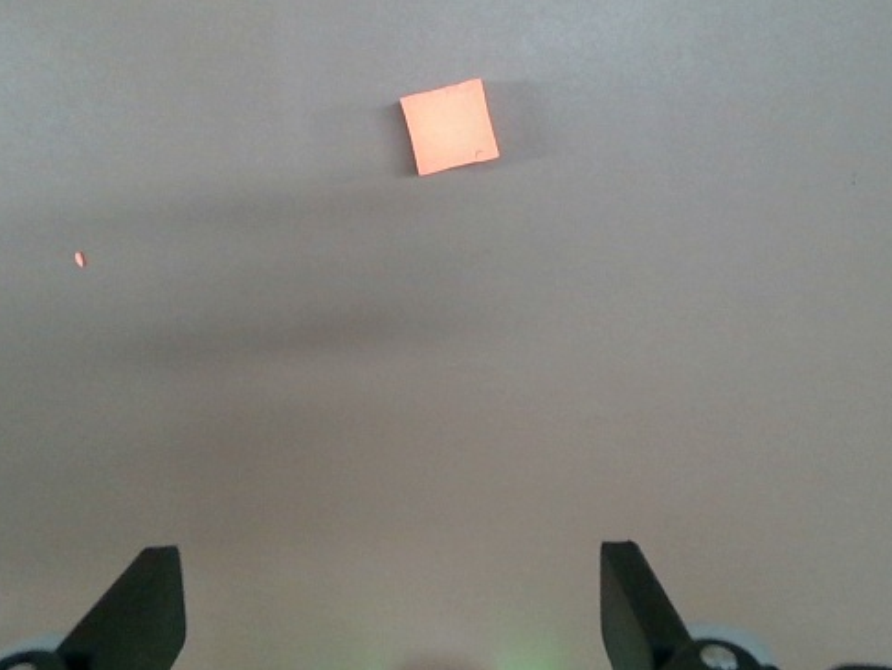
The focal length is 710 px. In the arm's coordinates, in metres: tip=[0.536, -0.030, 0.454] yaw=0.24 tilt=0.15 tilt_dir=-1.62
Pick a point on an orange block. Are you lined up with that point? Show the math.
Orange block: pixel (448, 122)
Spot straight below the gripper: (445, 224)
Gap right in the image ≈ 0.005 m
Gap up in the image ≈ 0.087 m
Image right, in the arm's axes = (cos(yaw), sin(yaw)) = (cos(0.24), sin(0.24)) = (0.971, 0.238)
Image up, in the arm's axes = (-sin(yaw), cos(yaw)) = (-0.238, 0.971)
Move = gap right * image right + gap up * image up = 0.005 * (0.971, 0.238) + 0.087 * (-0.238, 0.971) = (-0.016, 0.086) m
Target = tip + move = (0.536, -0.030) + (-0.016, 0.086) = (0.520, 0.056) m
Length of the move = sqrt((-0.016)^2 + 0.086^2) = 0.087 m
Lined up (within 0.02 m)? 0.087 >= 0.02, so no
